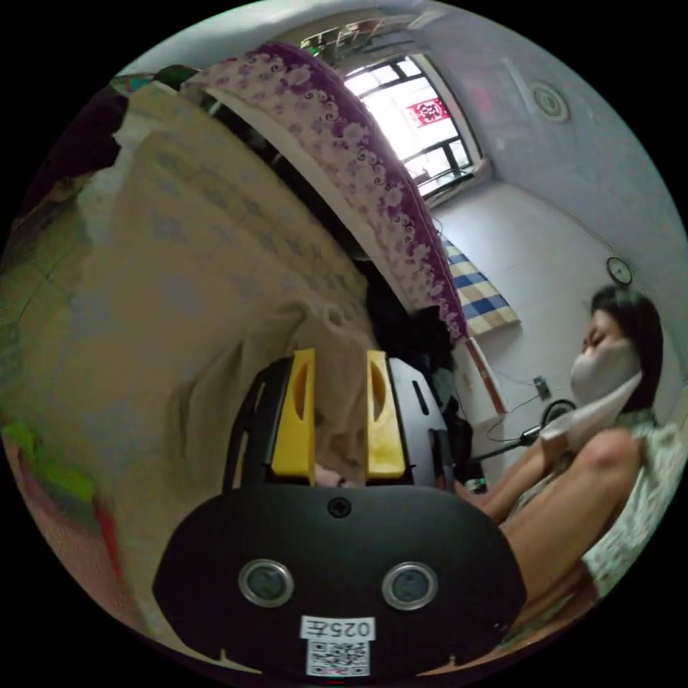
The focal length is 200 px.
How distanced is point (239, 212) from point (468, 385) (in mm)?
1456

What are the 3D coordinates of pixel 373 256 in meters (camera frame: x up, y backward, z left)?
(0.438, -0.877, -0.117)

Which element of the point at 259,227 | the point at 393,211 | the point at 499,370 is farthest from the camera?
the point at 499,370

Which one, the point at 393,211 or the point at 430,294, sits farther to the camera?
the point at 430,294

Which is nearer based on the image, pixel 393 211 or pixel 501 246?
pixel 393 211

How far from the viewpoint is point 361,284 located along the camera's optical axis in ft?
3.505

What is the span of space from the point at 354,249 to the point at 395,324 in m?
0.429

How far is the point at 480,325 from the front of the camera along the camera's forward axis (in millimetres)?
1539

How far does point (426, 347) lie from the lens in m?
1.009

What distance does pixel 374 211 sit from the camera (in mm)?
714

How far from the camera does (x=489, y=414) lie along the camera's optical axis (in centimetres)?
102.7

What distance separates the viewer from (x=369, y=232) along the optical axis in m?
0.783

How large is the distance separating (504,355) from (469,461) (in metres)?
1.060

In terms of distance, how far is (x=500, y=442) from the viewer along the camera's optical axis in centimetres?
111.1

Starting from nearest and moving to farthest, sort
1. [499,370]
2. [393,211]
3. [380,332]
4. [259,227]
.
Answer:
[259,227], [393,211], [380,332], [499,370]

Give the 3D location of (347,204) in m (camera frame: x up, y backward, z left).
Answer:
(0.578, -0.675, 0.002)

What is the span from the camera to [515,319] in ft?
4.748

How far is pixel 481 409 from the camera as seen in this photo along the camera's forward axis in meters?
1.062

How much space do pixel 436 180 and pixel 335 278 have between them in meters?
3.433

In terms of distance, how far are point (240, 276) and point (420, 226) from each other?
0.817m

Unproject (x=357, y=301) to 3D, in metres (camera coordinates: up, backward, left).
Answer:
(0.251, -0.997, -0.048)

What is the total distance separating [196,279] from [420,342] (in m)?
0.953

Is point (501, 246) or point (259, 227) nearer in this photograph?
point (259, 227)
